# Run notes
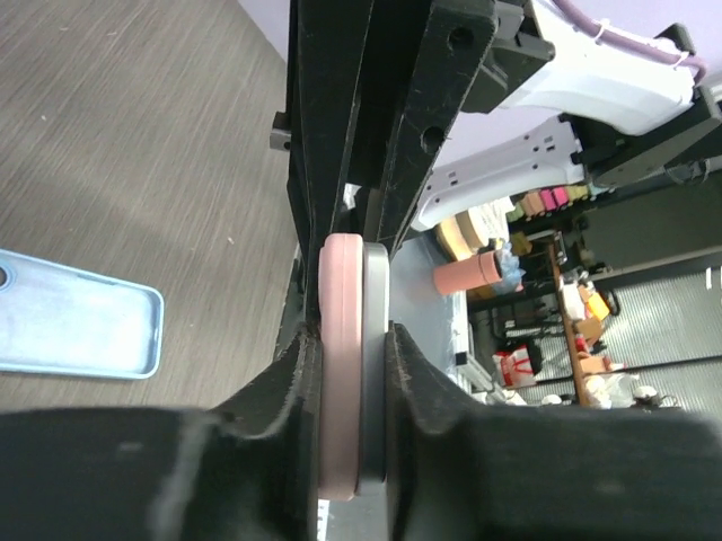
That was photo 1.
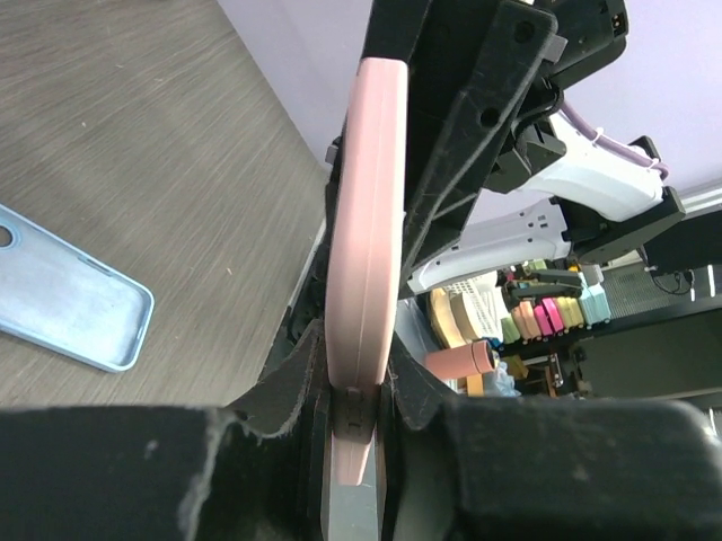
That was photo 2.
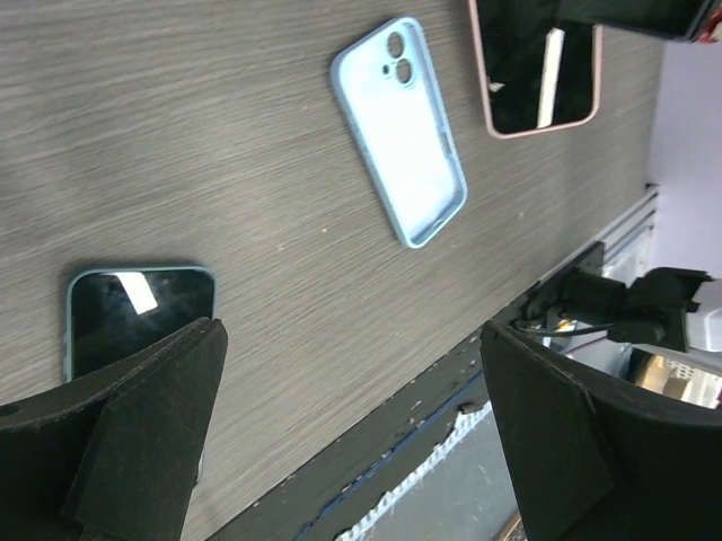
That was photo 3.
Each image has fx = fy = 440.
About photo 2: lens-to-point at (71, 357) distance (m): 0.3
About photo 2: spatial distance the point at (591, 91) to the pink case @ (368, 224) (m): 0.8
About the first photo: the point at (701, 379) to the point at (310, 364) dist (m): 4.1
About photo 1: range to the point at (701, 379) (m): 3.2
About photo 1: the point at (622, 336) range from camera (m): 3.7
